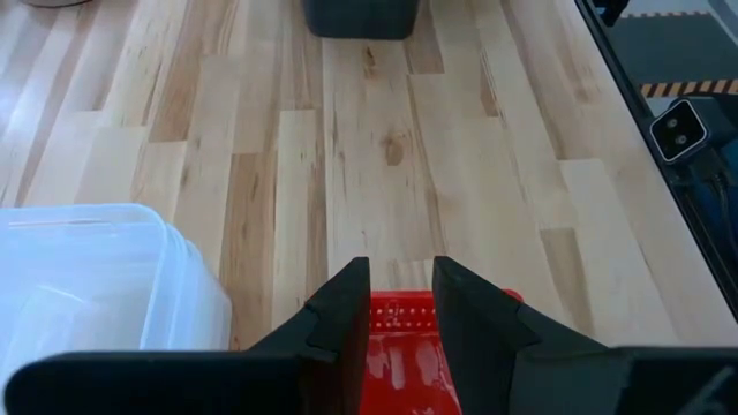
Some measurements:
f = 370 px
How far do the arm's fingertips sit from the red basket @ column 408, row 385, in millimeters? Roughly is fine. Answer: Around 185 millimetres to the red basket @ column 408, row 385.
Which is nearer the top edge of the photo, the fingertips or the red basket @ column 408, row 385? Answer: The fingertips are closer to the top edge than the red basket @ column 408, row 385.
